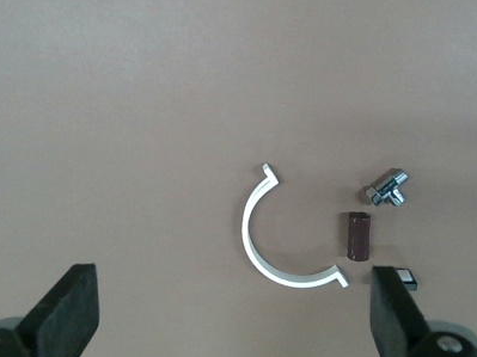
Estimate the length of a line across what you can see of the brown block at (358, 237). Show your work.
Real size ≈ 6.6 cm
Edges: (358, 260), (359, 212)
Size in the image = sqrt((359 - 358)^2 + (260 - 212)^2) = 48 px
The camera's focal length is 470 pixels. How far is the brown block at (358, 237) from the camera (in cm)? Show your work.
Depth = focal length * real size / size in the image = 470 * 6.6 / 48 = 64.6 cm
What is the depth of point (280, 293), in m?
0.65
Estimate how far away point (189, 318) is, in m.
0.66
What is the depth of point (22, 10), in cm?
60.8
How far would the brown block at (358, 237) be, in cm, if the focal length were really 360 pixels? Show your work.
Depth = focal length * real size / size in the image = 360 * 6.6 / 48 = 49.5 cm
